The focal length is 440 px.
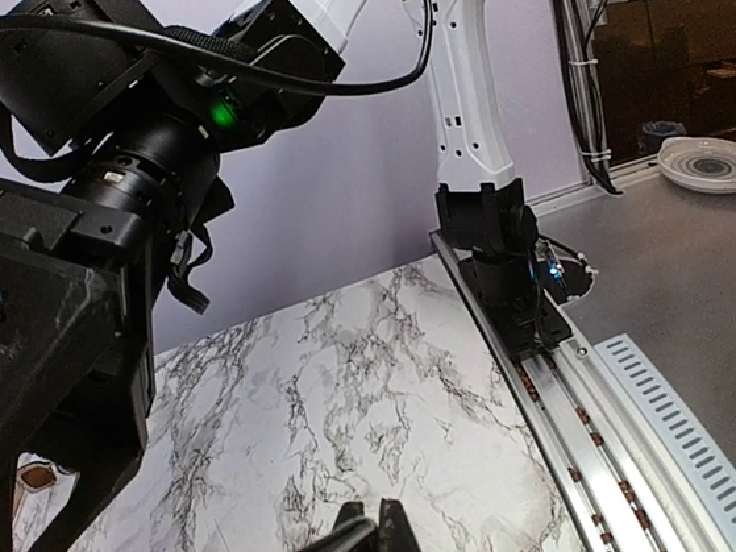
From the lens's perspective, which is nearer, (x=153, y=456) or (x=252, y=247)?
(x=153, y=456)

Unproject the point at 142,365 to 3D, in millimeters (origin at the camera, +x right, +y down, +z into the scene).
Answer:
(-71, 28, 126)

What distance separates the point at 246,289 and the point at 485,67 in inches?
19.60

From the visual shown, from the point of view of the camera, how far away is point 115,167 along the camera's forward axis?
0.147 meters

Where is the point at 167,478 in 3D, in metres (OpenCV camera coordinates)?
(-0.217, 0.218, 0.414)

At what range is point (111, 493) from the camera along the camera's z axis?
0.432ft

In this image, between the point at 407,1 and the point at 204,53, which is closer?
the point at 204,53

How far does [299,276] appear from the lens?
2.272 ft

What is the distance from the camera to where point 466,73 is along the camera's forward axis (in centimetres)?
34.6

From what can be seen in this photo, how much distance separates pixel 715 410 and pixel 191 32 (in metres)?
0.433

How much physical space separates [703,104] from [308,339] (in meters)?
2.986

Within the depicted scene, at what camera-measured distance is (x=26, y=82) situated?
125 millimetres

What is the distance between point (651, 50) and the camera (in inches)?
78.29

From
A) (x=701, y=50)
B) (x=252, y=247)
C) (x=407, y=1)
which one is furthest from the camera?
(x=701, y=50)

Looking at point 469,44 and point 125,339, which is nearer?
point 125,339

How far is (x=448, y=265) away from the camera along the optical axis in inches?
23.34

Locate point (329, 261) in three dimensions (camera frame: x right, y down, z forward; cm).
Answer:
(-5.9, -2.2, 68.7)

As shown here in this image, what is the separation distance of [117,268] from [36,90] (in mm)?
98

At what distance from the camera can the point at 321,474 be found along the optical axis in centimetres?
36.7

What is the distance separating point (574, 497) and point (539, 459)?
44 mm

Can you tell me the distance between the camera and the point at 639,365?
345 mm

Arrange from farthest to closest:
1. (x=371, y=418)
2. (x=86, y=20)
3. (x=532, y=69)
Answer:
(x=532, y=69) → (x=371, y=418) → (x=86, y=20)

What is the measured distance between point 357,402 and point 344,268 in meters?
0.299
